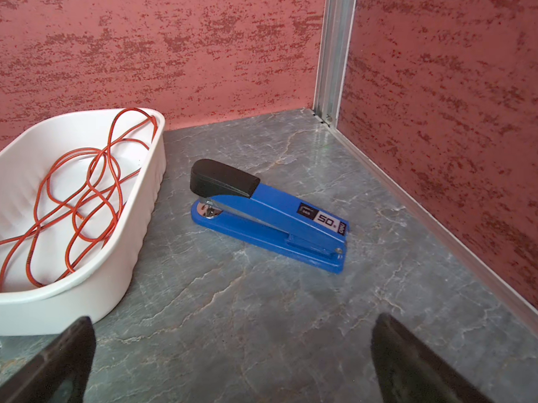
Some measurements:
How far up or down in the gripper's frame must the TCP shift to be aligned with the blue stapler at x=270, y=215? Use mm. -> down by 49 millimetres
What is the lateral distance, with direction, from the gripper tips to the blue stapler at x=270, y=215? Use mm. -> right by 37 millimetres
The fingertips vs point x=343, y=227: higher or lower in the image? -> lower
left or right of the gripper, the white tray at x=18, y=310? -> left
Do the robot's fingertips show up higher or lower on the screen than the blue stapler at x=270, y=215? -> lower
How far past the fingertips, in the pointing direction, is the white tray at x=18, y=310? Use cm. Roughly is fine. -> about 6 centimetres
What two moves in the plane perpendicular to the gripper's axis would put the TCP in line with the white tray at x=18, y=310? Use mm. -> left by 126 millimetres and down by 60 millimetres
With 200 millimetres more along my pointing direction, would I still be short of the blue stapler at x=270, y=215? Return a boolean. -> false
